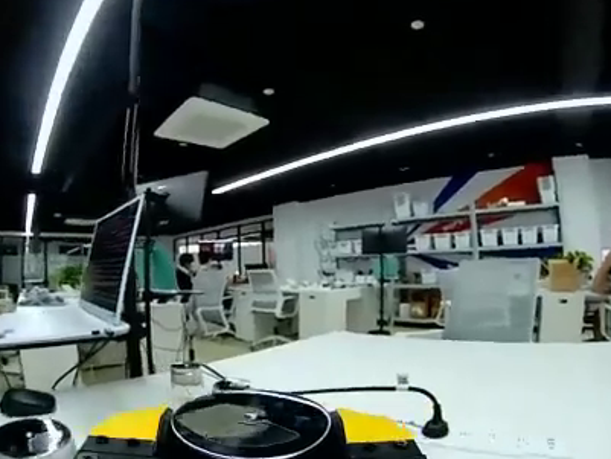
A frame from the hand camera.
what is distance of the spot at pixel (456, 351) to the camera
Report lengths in m. Roughly is fine. Tell me briefly.

Looks like 0.7 metres.

Which of the two, the spot at pixel (361, 319) or the spot at pixel (9, 124), is further from the camera? Tell me briefly.

That would be the spot at pixel (361, 319).

What distance is there between the spot at pixel (456, 351) and the spot at pixel (9, 124)? Report lengths in m. Roughly is fine. Tell me briefly.

My estimate is 4.2 metres.

Which of the spot at pixel (25, 343) and the spot at pixel (107, 80) is at the front, depth-wise? Tell me briefly.

The closer one is the spot at pixel (25, 343).

